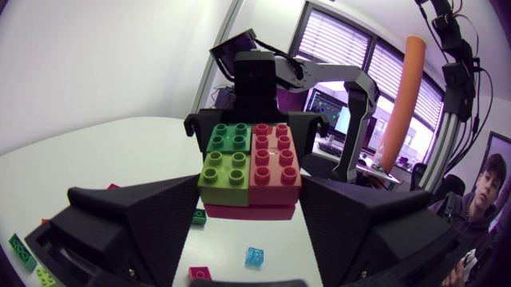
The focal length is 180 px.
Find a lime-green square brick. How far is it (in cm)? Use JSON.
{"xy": [222, 186], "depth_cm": 10.7}
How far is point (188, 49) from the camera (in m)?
1.050
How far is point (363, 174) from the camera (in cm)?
157.6
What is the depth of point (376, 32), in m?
1.737
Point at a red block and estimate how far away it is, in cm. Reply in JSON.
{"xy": [275, 179], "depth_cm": 10.8}
